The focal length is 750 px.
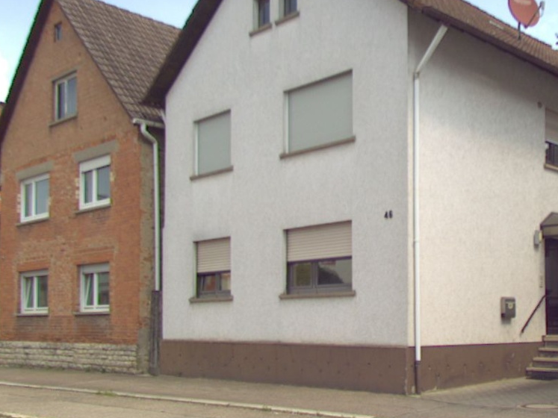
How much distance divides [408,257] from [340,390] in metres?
2.76

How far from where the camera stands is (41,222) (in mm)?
22715

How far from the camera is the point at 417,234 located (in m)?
12.5

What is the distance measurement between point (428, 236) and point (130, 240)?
8876 mm

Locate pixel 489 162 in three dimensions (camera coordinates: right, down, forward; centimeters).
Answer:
(406, -89, 1417)

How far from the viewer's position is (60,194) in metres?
22.0

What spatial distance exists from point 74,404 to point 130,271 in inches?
216

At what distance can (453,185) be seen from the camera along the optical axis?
13.3m

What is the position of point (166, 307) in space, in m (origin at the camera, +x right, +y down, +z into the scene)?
(-2.63, 2.30, 18.11)

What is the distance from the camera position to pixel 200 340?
55.6 feet

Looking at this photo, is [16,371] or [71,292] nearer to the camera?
[71,292]

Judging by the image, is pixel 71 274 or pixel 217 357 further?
pixel 71 274

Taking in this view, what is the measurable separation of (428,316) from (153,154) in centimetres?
929

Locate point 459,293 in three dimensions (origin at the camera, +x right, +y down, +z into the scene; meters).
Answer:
(3.26, 1.46, 13.13)

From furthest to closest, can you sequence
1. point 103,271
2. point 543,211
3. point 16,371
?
point 16,371 > point 103,271 > point 543,211

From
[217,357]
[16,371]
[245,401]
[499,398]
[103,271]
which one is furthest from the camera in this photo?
[16,371]

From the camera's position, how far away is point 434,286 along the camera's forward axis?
12693 millimetres

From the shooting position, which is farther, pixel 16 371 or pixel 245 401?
pixel 16 371

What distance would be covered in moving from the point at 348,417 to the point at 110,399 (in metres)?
5.95

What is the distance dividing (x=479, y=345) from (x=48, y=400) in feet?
27.2

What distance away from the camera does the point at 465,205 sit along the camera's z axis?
13.5 meters

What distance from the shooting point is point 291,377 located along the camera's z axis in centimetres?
1427

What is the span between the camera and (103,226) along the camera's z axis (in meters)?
20.1
